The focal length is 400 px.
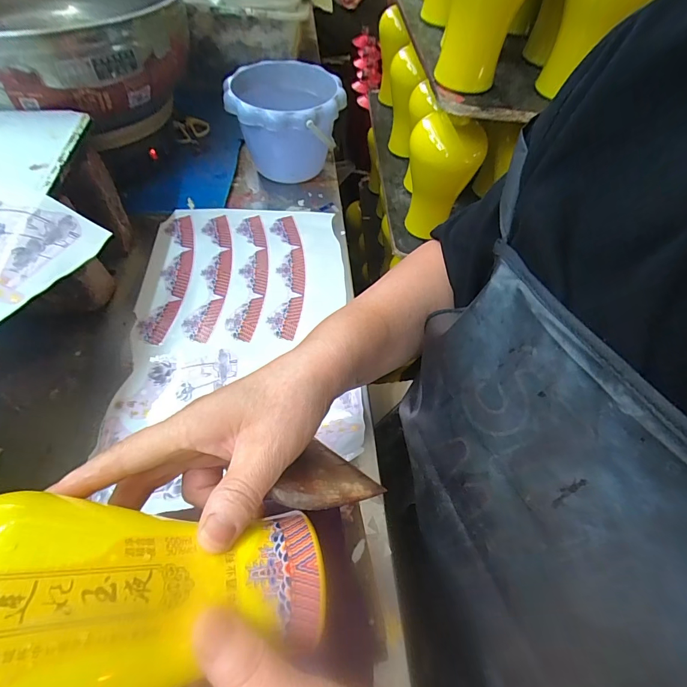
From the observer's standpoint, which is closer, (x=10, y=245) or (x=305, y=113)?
(x=10, y=245)

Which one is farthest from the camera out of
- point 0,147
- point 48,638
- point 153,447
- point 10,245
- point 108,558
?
point 0,147

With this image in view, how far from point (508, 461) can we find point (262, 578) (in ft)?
0.437

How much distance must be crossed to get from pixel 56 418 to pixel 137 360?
8.5 cm

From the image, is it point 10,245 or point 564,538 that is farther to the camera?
point 10,245

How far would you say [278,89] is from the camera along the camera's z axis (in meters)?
0.570

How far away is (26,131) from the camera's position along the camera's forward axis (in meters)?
0.382

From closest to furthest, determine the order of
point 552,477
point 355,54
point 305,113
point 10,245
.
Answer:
point 552,477 < point 10,245 < point 305,113 < point 355,54

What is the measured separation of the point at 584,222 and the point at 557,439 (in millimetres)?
106

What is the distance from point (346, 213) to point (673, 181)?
1176mm

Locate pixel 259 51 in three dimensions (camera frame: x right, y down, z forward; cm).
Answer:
(-15.2, -52.8, 71.8)

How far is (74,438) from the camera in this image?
359 mm

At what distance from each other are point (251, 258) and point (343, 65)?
2.297 metres

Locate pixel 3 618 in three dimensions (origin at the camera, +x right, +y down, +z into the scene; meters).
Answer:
(-0.115, 0.093, 0.134)

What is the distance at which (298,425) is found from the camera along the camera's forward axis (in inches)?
8.61

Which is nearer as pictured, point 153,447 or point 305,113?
point 153,447

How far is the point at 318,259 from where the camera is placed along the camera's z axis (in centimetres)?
49.9

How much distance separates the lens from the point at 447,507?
0.234 m

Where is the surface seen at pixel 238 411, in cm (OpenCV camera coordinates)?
(-5.7, 3.7, 21.5)

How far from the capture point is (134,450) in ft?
0.683

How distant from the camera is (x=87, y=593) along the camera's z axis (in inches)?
5.95

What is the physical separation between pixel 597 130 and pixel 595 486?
16.2 centimetres

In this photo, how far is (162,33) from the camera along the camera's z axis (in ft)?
1.408
